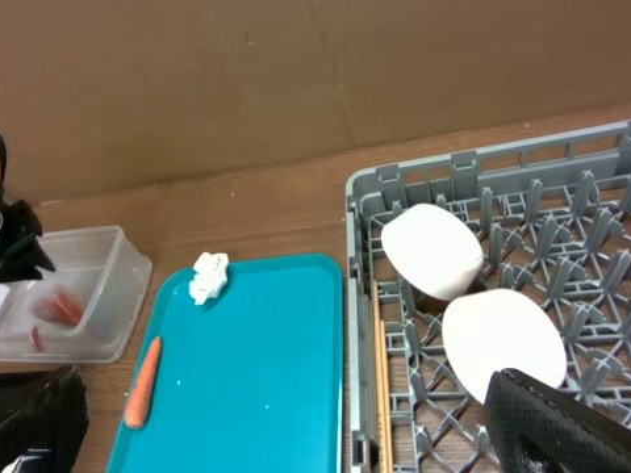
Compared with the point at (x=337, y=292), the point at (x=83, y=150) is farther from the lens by 22.1 cm.
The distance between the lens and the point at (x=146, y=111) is 71.7 cm.
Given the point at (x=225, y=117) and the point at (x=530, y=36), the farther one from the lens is the point at (x=225, y=117).
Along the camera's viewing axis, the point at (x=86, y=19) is 58.8 cm out.
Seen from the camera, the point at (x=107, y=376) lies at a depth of 62.6 cm.
